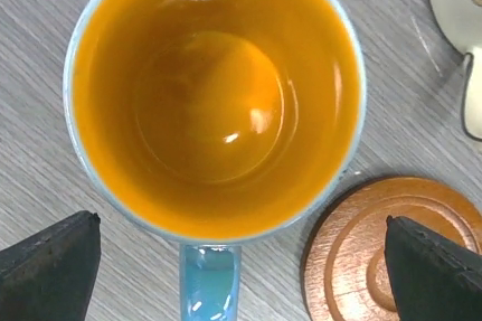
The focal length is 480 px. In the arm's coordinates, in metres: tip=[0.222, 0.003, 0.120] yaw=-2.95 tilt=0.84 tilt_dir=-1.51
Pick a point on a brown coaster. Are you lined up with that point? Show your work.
Brown coaster: pixel (349, 300)
Where the gripper would land if lowered vertically: (241, 227)
Offset right in the image ≈ 0.072 m
Offset up in the image ≈ -0.058 m
Image right, in the arm's axes = (cos(yaw), sin(yaw)) = (cos(-2.95), sin(-2.95)) = (-0.982, -0.190)
Image up, in the arm's axes = (-sin(yaw), cos(yaw)) = (0.190, -0.982)
Move = offset right × image right + offset up × image up = 0.072 × (-0.982, -0.190) + (-0.058) × (0.190, -0.982) = (-0.082, 0.043) m
New position = tip + move = (0.222, 0.003) + (-0.082, 0.043) = (0.140, 0.046) m
Distance to move = √((-0.082)² + 0.043²) = 0.093 m
Lined up (within 0.02 m)? 0.093 ≥ 0.02, so no
